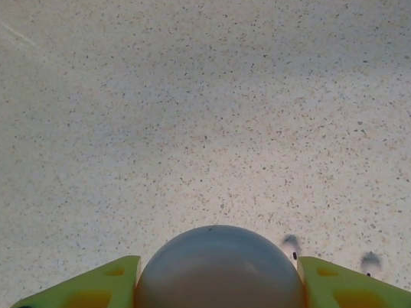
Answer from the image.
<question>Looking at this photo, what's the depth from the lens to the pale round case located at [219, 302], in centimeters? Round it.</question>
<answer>7</answer>
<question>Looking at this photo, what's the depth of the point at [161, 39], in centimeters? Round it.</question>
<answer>41</answer>
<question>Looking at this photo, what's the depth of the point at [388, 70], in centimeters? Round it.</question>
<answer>31</answer>
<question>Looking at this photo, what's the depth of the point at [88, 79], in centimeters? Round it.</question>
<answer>44</answer>
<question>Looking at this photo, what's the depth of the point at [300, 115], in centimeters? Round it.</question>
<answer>33</answer>
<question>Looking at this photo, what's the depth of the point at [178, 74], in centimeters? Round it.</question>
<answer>39</answer>
